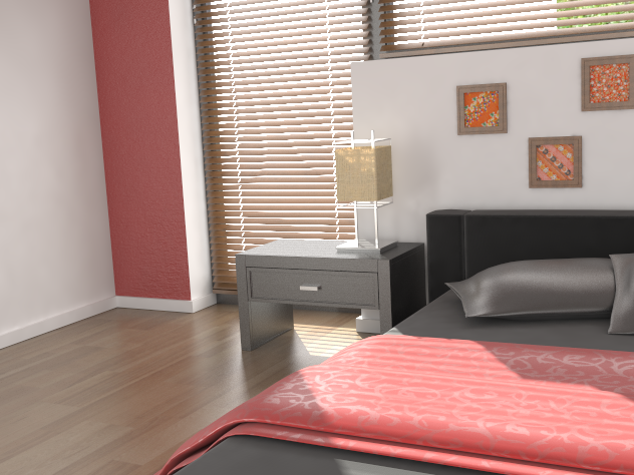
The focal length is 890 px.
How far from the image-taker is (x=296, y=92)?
170 inches

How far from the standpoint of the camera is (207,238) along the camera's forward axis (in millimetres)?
4706

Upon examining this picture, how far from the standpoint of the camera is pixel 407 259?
3641mm

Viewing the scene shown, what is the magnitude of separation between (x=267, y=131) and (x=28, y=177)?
1186 mm

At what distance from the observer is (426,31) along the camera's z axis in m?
4.06

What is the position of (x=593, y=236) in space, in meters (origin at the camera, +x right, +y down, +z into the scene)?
(1.02, 0.00, 3.37)

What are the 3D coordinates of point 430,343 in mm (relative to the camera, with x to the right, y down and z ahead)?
(324, 303, 2573)

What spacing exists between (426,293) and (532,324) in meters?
1.05

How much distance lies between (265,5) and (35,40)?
1125 millimetres

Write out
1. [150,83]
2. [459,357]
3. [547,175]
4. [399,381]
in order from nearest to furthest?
[399,381] < [459,357] < [547,175] < [150,83]

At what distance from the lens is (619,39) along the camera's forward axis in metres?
3.40

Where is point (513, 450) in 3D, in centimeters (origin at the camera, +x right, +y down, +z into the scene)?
(38, 42, 177)

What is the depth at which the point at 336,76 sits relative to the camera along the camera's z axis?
4.21 meters

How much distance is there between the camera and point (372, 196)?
361 cm

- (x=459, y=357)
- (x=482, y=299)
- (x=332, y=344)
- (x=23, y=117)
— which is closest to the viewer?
(x=459, y=357)

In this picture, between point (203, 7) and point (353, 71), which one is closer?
point (353, 71)

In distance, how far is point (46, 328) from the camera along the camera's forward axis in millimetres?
4296

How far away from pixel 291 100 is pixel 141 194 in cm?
94

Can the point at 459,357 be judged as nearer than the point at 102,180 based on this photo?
Yes

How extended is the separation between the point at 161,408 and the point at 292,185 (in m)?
1.61

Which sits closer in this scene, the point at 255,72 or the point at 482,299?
the point at 482,299

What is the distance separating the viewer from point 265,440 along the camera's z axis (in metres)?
1.97

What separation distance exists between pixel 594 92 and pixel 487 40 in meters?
0.60
